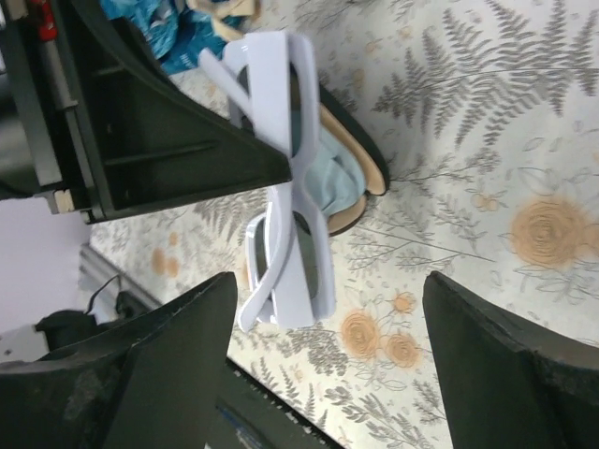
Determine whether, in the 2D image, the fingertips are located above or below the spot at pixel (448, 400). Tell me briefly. The fingertips appear above the spot at pixel (448, 400) in the 2D image.
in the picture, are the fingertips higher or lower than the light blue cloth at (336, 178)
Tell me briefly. In the picture, the fingertips appear lower than the light blue cloth at (336, 178).
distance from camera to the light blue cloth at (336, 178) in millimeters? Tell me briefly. Approximately 338 millimeters.
